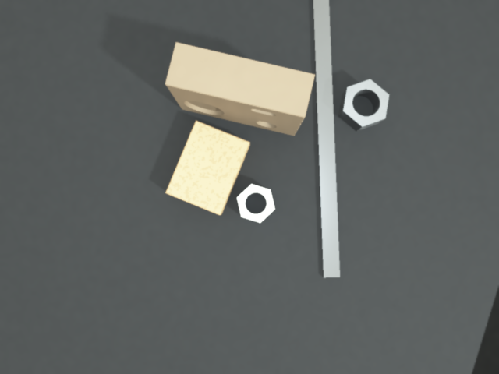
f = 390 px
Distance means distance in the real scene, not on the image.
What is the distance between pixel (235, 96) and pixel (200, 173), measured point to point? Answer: About 7 centimeters.
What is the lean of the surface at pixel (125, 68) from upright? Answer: About 90°.
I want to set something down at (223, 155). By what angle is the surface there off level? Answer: About 0°.
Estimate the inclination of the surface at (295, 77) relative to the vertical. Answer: About 90°.
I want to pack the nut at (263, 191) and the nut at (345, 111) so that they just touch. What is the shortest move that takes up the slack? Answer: About 8 centimeters.
